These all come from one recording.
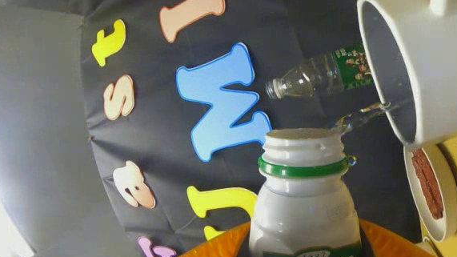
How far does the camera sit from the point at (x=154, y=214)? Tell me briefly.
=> Roughly 44 inches.
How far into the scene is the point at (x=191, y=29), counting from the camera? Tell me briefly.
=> It's 37 inches away.
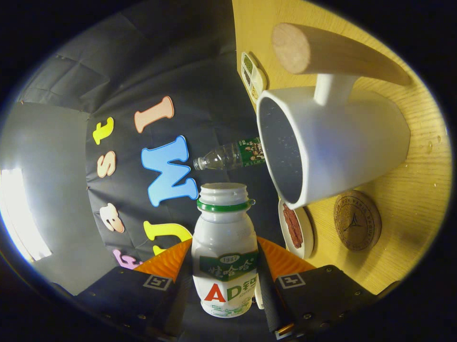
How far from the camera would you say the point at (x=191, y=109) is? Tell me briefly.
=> It's 32 inches away.
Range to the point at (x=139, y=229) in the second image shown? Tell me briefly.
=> Roughly 31 inches from the viewpoint.
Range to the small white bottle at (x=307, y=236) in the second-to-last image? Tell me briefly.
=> It's about 4 inches away.
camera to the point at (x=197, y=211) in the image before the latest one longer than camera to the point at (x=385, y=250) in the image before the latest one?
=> Yep.
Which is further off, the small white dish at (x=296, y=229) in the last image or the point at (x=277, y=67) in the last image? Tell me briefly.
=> the small white dish at (x=296, y=229) in the last image
